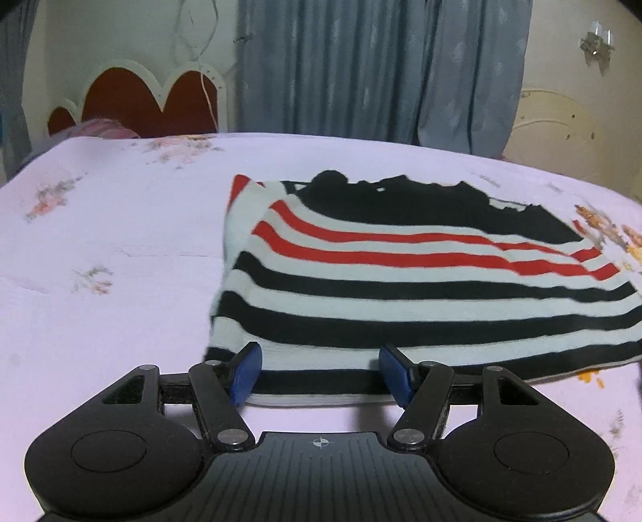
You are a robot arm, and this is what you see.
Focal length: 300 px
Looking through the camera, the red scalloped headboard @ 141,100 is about 127 centimeters away.
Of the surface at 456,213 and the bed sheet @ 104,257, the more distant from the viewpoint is the surface at 456,213.
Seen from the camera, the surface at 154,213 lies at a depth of 28 centimeters.
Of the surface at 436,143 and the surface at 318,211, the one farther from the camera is the surface at 436,143.
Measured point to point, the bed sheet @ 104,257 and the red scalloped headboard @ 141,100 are 166 centimeters apart.
